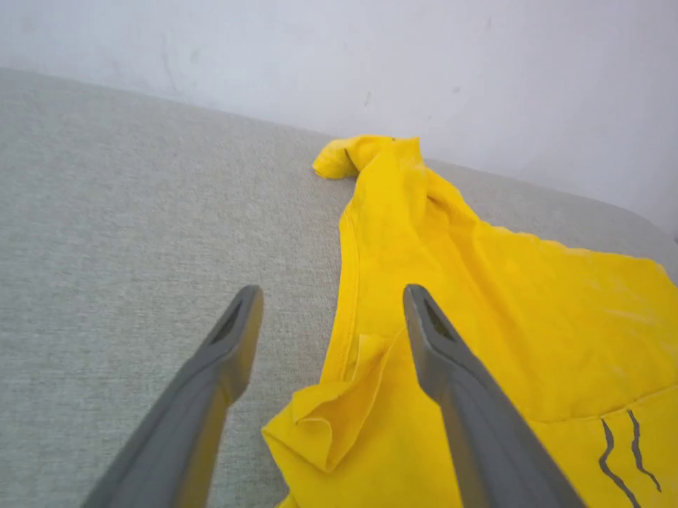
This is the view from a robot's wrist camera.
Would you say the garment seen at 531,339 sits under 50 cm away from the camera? Yes.
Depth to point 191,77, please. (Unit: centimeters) 44.5 cm.
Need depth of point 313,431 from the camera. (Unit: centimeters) 14.2 cm.
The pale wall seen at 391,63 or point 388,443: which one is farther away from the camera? The pale wall seen at 391,63.
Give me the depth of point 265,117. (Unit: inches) 19.6 in.
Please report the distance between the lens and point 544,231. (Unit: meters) 0.362 m.
